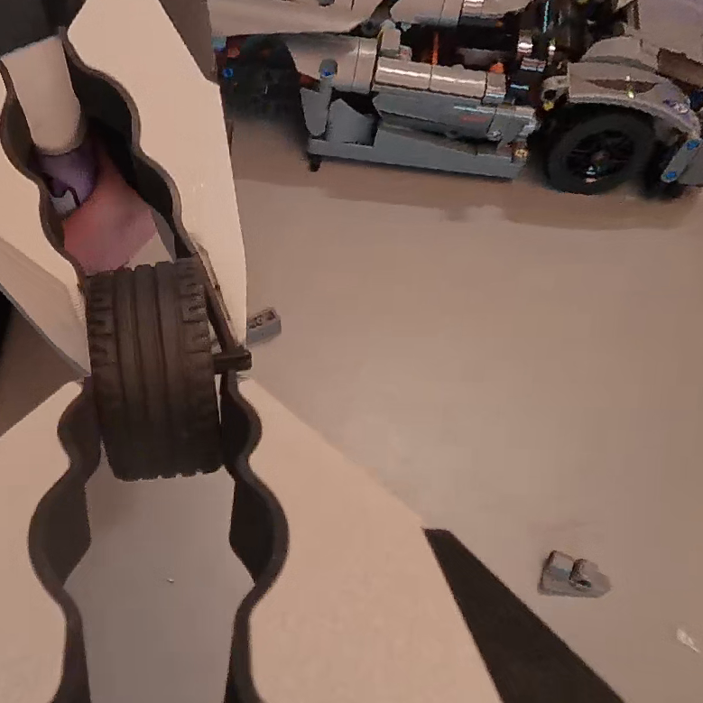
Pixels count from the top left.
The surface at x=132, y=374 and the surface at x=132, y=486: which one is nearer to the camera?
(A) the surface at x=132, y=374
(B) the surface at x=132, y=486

(A) the surface at x=132, y=374

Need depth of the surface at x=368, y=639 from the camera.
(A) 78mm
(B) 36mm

(A) 78mm

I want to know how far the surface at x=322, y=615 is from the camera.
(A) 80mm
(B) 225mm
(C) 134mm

(A) 80mm

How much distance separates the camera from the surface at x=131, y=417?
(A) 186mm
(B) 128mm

(B) 128mm

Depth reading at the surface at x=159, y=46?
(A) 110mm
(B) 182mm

(B) 182mm

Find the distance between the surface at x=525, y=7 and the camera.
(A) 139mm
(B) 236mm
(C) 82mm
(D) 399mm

(D) 399mm

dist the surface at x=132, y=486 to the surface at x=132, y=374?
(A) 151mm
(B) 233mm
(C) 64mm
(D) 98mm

(A) 151mm

